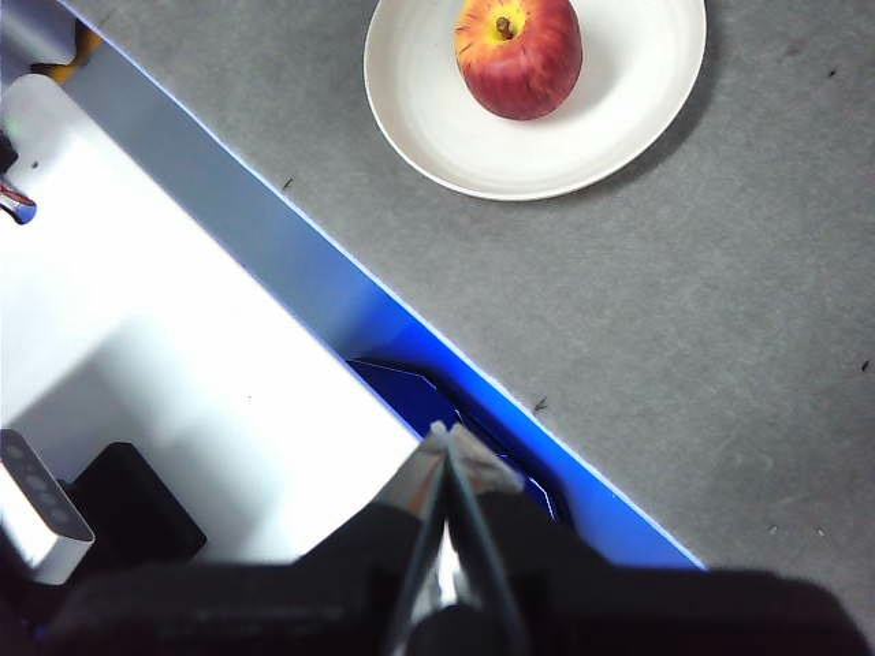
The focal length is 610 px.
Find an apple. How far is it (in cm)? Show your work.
Position in the image: (517, 47)
Edges: (457, 60), (581, 60)
Size in the image = 581 − 457 = 124 px
Actual size ≈ 6.7 cm
Depth = focal length × actual size ÷ size in the image = 610 × 6.7 ÷ 124 = 33.0 cm
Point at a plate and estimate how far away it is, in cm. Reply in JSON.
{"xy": [643, 44], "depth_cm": 36.7}
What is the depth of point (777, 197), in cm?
33.8
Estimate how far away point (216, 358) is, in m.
0.388
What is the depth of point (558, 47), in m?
0.316
